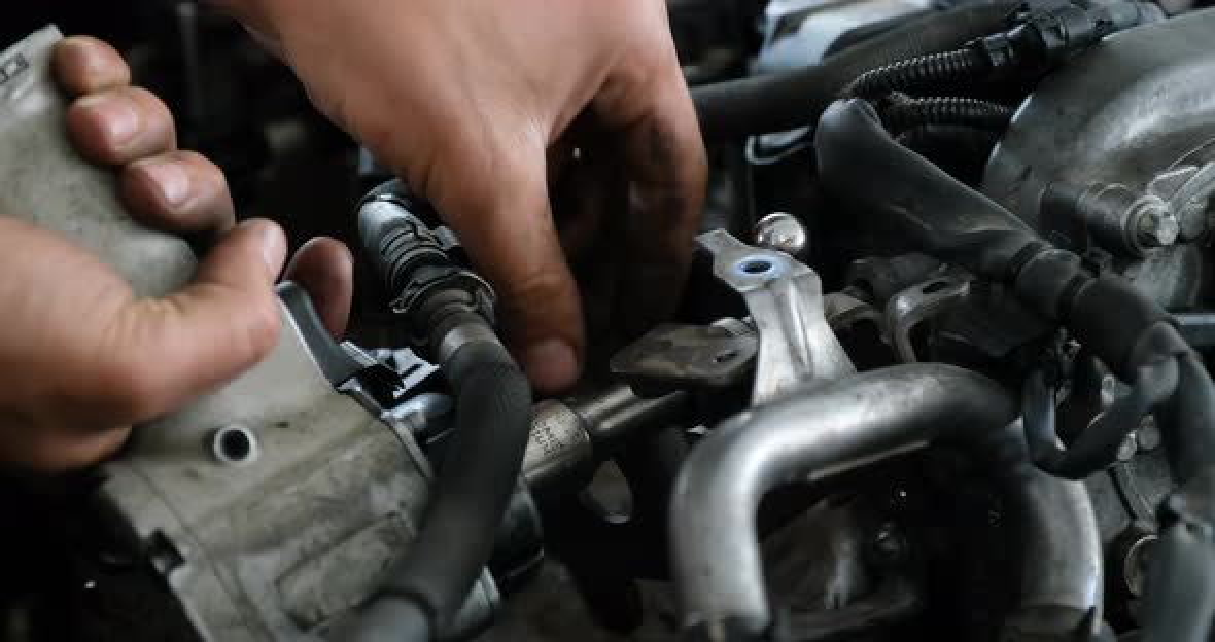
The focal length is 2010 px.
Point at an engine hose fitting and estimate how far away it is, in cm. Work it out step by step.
Pixel: (419, 266)
Edges: (373, 192), (449, 322)
Span in the image = √((449 - 373)² + (322 - 192)²) = 151 px
True span ≈ 4.9 cm
Distance from the camera = focal length × true span / span in the image = 2010 × 4.9 / 151 = 65.2 cm
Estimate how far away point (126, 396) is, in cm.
53.3
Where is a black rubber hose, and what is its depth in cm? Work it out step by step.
Pixel: (915, 194)
Edges: (818, 130), (1014, 262)
Span in the image = √((1014 - 818)² + (262 - 130)²) = 236 px
True span ≈ 7.5 cm
Distance from the camera = focal length × true span / span in the image = 2010 × 7.5 / 236 = 63.9 cm
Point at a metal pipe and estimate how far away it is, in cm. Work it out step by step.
Pixel: (589, 433)
Edges: (524, 466), (682, 391)
Span in the image = √((682 - 524)² + (466 - 391)²) = 175 px
True span ≈ 5.3 cm
Distance from the camera = focal length × true span / span in the image = 2010 × 5.3 / 175 = 60.9 cm
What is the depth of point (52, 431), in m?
0.546
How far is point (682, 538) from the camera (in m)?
0.523
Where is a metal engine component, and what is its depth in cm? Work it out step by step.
Pixel: (779, 315)
Edges: (721, 231), (816, 377)
Span in the image = √((816 - 721)² + (377 - 231)²) = 174 px
True span ≈ 5.1 cm
Distance from the camera = focal length × true span / span in the image = 2010 × 5.1 / 174 = 58.9 cm
